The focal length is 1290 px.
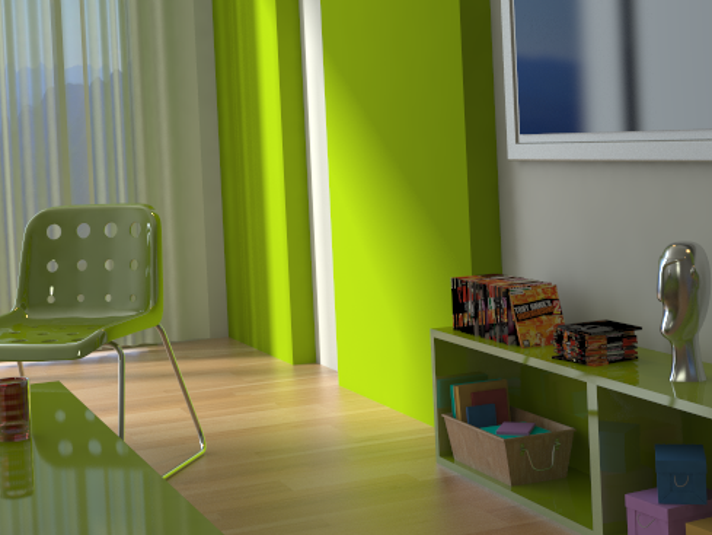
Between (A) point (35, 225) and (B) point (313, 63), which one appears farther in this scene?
(B) point (313, 63)

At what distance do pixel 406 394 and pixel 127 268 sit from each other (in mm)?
1039

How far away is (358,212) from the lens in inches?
179

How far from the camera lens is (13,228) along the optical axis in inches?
219

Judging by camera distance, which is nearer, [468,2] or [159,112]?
[468,2]

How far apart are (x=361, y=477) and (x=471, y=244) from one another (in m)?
0.74

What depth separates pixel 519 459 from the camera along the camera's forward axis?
3354 mm

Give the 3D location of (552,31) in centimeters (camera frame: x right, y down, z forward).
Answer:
(52, -63, 340)

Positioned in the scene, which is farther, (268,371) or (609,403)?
(268,371)

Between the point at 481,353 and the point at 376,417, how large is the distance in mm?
703

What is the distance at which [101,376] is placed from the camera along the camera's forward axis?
5.26 meters

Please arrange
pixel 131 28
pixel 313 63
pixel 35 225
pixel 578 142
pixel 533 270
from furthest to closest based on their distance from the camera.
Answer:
pixel 131 28 → pixel 313 63 → pixel 35 225 → pixel 533 270 → pixel 578 142

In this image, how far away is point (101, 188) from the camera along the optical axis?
5730mm

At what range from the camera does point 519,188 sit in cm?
370

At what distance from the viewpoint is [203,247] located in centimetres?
590

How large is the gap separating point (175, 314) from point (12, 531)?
3.85m

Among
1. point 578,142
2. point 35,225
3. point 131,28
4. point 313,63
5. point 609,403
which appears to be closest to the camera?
point 609,403

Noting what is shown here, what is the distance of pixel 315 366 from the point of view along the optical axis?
5.27 meters

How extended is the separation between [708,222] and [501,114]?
0.96 meters

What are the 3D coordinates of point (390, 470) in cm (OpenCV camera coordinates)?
(10, 56, 365)

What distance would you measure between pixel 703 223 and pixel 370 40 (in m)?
1.70

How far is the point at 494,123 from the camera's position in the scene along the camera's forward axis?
3.79 metres

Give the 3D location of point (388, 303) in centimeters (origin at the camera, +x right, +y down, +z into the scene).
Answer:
(11, 12, 438)
